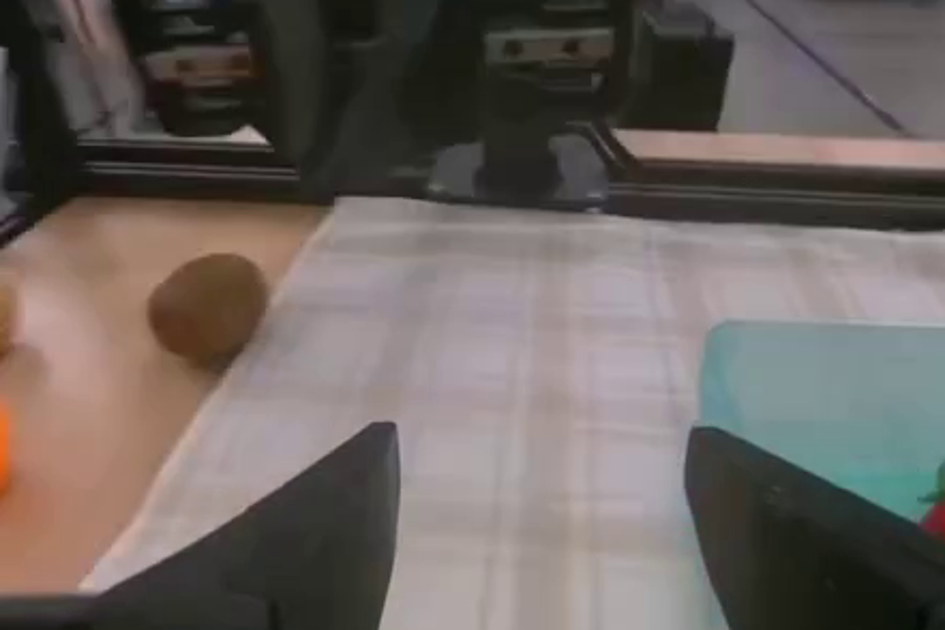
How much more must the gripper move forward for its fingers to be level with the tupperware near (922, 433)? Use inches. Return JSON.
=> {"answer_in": 6.3}
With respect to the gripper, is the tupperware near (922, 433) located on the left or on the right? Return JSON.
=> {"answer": "right"}
